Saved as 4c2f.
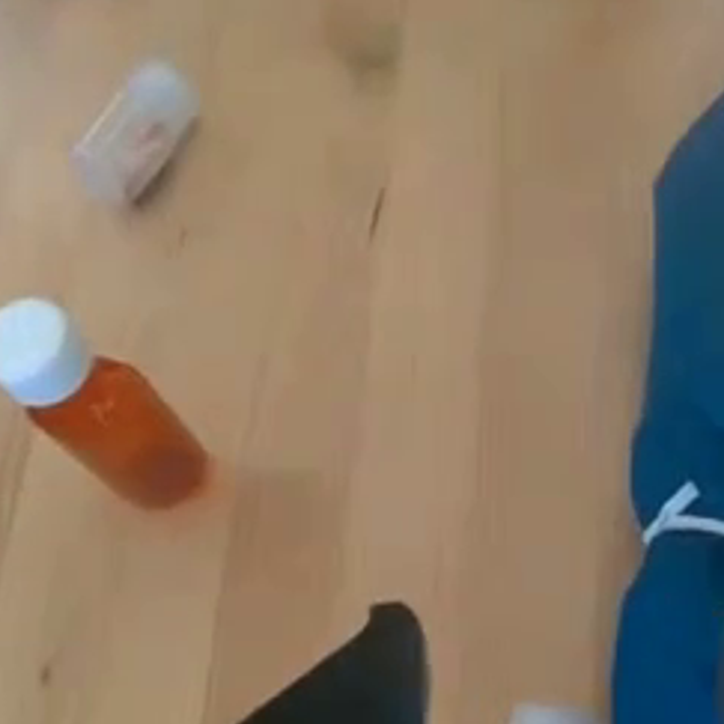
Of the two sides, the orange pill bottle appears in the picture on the left.
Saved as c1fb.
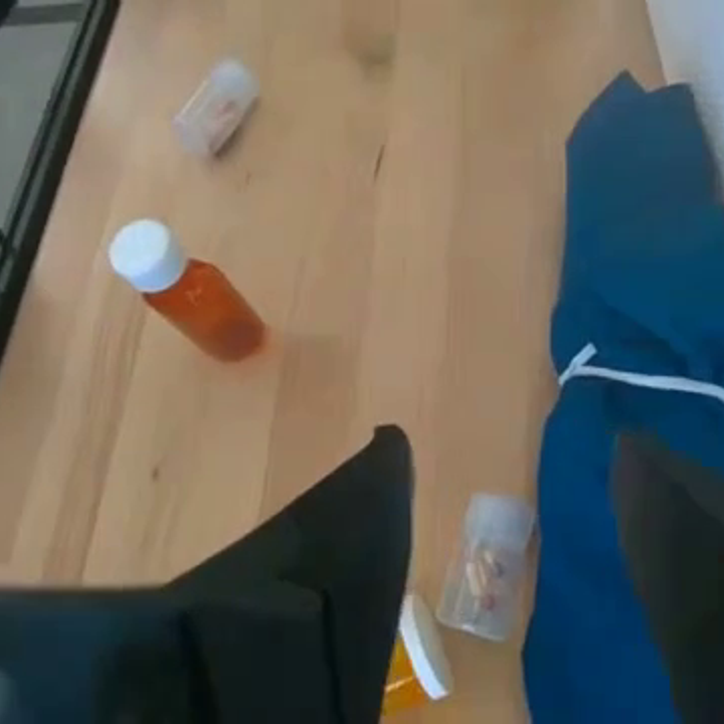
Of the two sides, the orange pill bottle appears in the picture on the left.
